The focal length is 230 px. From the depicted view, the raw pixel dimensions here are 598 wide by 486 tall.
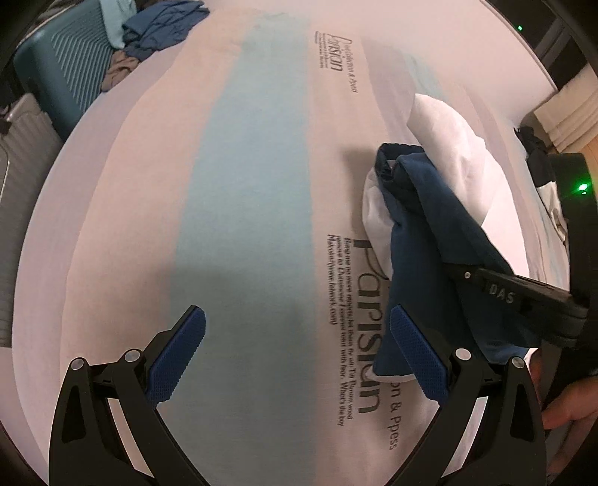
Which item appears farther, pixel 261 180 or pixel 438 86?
pixel 438 86

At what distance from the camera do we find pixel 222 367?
17.9cm

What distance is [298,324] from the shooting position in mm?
208

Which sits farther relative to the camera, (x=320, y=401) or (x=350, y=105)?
(x=350, y=105)

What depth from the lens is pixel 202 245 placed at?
218 millimetres

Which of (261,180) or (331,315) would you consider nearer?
(331,315)

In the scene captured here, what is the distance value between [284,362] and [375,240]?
0.495ft

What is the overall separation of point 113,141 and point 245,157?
0.212 metres

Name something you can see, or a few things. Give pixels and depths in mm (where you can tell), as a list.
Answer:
- teal suitcase [62,75]
- wide bed cover [123,209]: 209 mm

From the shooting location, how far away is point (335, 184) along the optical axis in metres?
0.278

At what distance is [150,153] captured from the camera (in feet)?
0.778

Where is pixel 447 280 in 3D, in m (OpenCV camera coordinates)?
(0.127, 0.029, 0.163)

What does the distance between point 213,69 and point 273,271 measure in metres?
0.381

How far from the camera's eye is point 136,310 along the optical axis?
18.0 centimetres

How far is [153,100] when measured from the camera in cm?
26.5

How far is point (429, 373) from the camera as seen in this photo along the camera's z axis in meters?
0.066

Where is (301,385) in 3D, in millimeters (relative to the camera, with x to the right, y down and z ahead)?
(3, 127, 183)

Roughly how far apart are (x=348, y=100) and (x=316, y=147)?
0.154 metres
